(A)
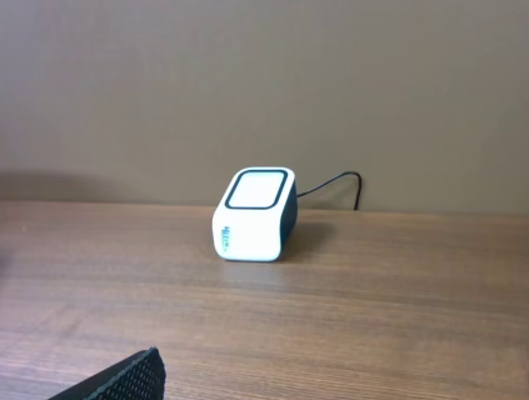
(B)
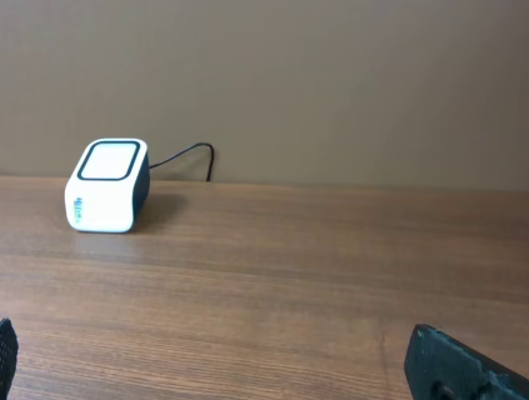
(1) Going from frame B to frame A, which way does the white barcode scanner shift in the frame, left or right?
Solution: right
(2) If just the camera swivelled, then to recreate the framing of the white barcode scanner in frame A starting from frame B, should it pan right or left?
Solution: left
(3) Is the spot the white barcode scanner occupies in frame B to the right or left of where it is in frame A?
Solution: left
